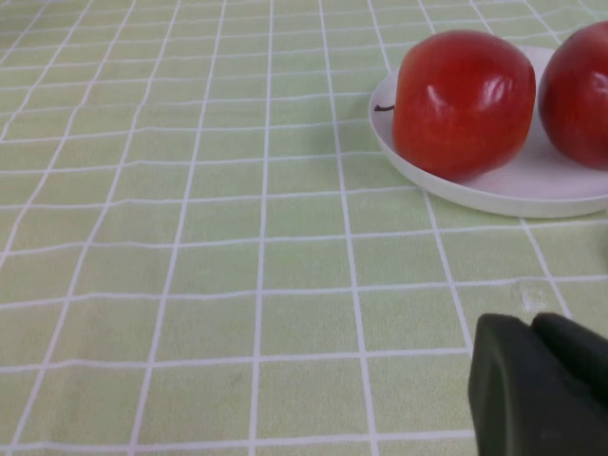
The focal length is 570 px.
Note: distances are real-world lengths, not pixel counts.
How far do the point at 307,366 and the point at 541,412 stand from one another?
0.188 meters

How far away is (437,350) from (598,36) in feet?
0.644

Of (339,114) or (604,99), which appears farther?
(339,114)

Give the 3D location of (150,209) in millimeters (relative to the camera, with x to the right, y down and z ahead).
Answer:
(-90, -16, 347)

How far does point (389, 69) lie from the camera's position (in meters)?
0.460

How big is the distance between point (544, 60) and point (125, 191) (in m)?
0.312

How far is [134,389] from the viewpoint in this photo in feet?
0.837

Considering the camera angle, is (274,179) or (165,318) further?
(274,179)

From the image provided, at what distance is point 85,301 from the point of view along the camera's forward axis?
295 millimetres

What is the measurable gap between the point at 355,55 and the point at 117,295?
0.968 ft

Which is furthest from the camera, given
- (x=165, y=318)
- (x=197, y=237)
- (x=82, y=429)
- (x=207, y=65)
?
(x=207, y=65)

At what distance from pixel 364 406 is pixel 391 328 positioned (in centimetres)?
4.3

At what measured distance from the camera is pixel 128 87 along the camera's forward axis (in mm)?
465

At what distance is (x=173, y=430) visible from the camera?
0.239 metres

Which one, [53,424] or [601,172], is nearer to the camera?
[53,424]

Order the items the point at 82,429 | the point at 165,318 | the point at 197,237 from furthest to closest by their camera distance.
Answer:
1. the point at 197,237
2. the point at 165,318
3. the point at 82,429

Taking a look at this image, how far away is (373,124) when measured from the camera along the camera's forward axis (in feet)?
1.202

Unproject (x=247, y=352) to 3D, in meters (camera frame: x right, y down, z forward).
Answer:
(-0.024, 0.054, 0.266)

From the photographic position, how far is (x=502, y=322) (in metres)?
0.107

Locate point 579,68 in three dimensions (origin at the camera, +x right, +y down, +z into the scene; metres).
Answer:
(0.150, -0.090, 0.311)

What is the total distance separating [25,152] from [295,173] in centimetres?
19.3

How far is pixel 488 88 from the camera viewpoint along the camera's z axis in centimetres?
29.0

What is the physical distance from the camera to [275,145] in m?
0.389
